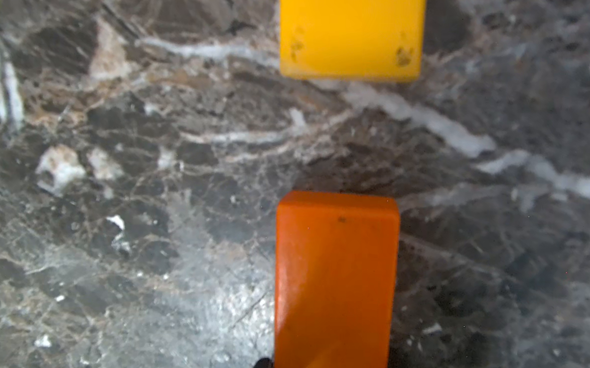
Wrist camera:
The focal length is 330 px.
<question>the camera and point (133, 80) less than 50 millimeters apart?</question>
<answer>No</answer>
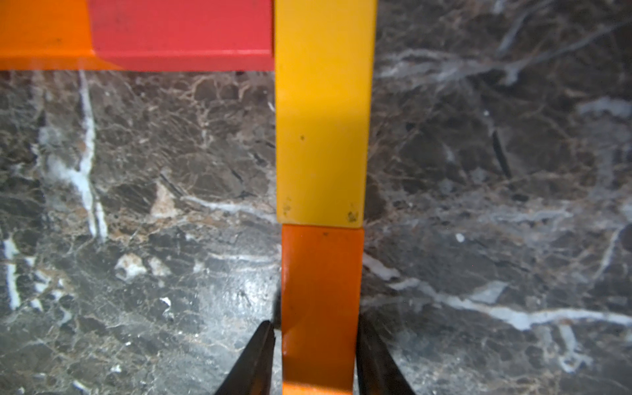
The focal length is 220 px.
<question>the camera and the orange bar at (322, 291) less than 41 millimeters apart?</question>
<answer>No</answer>
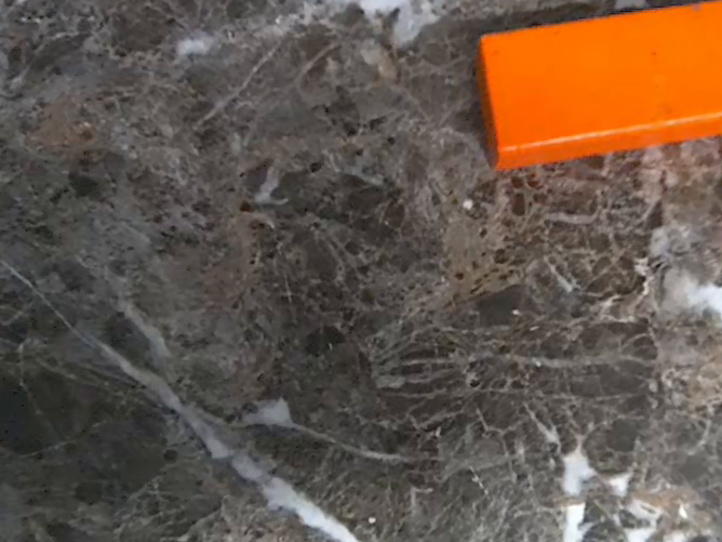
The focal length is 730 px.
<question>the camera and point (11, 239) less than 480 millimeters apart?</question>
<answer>Yes</answer>
